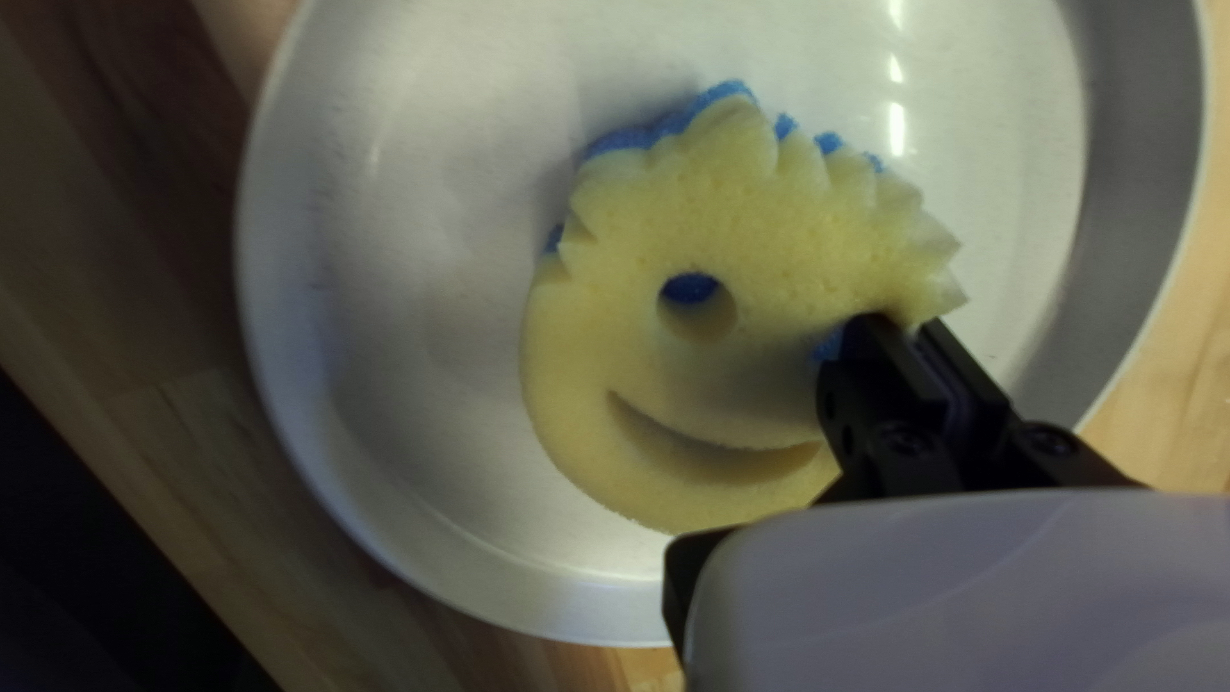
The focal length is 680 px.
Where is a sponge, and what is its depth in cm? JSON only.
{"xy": [731, 230], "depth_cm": 13.8}
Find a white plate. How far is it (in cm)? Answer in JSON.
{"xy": [384, 384], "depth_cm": 18.8}
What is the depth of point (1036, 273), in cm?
21.3
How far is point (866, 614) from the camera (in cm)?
6.6
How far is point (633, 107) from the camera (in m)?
0.164
